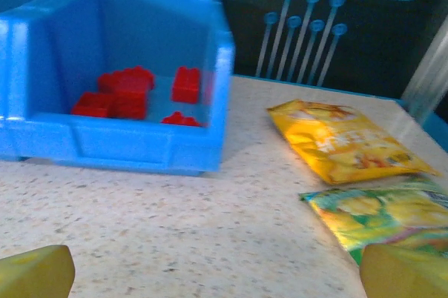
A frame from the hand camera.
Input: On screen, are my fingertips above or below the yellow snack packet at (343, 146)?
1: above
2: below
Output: 2: below
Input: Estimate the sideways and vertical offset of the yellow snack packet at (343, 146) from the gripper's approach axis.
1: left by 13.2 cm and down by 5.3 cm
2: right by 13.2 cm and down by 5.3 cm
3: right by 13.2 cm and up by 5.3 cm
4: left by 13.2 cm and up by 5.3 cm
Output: 2: right by 13.2 cm and down by 5.3 cm
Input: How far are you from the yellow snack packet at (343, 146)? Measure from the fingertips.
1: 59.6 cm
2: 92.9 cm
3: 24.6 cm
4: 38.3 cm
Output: 3: 24.6 cm
